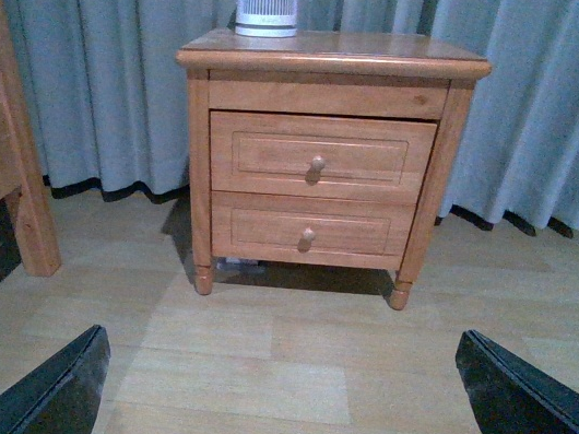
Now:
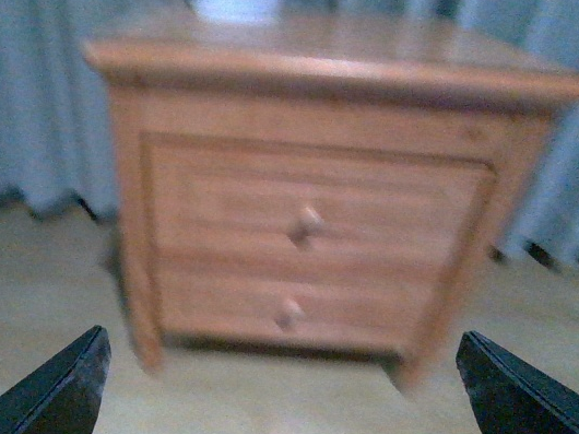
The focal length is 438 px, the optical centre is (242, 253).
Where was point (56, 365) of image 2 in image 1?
on the gripper
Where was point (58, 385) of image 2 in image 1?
on the gripper
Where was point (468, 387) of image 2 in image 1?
on the gripper
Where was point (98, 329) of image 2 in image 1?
on the gripper
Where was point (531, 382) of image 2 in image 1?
on the gripper
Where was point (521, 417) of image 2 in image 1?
on the gripper
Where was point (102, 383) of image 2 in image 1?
on the gripper
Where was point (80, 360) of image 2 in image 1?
on the gripper
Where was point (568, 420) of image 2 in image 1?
on the gripper
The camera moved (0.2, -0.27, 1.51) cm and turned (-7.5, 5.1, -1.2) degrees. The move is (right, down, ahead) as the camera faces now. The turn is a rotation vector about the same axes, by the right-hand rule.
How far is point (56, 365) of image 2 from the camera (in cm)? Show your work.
Match in image 1: it moves with the camera, so can't triangulate
Depth ≈ 8.4 cm
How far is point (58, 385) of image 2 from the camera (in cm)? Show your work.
Match in image 1: it moves with the camera, so can't triangulate
Depth ≈ 7.8 cm
